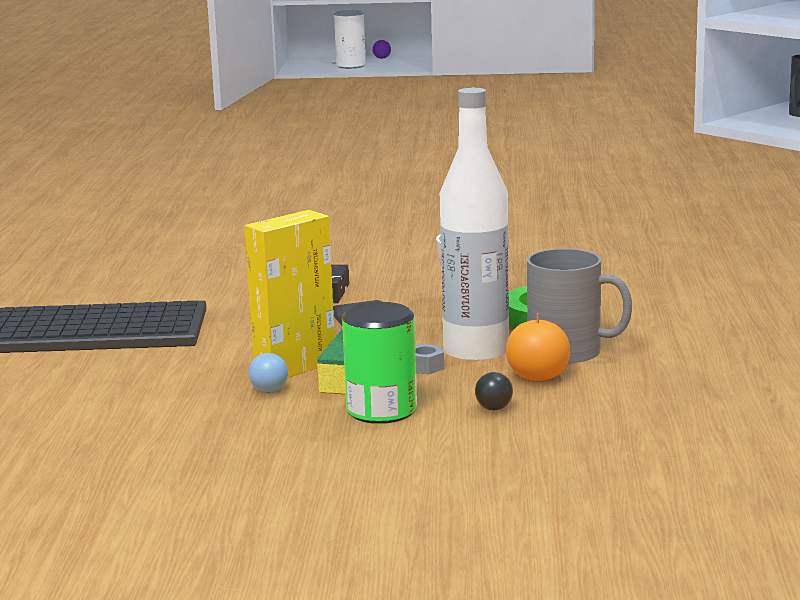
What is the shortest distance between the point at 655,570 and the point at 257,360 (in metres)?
0.55

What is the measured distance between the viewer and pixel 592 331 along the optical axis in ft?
5.74

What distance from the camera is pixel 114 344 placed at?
1835mm

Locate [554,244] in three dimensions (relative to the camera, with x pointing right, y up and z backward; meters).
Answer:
(0.216, 0.078, -2.184)

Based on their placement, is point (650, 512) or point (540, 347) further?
point (540, 347)

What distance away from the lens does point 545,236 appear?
222.3cm

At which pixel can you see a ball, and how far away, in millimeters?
(493, 391), 1606 millimeters

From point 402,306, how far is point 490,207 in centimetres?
17.7

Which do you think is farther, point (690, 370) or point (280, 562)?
point (690, 370)

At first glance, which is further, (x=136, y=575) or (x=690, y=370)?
(x=690, y=370)

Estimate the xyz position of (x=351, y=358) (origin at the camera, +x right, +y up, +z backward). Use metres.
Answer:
(-0.049, -0.060, -1.591)

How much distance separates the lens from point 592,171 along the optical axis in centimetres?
256.8

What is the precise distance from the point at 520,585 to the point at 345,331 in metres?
0.40

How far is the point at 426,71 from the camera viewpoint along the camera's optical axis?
11.211ft

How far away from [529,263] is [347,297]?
329 mm

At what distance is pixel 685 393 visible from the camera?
65.19 inches

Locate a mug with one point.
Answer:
(573,298)

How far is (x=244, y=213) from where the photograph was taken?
238.9 cm

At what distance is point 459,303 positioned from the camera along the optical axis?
1.75 m
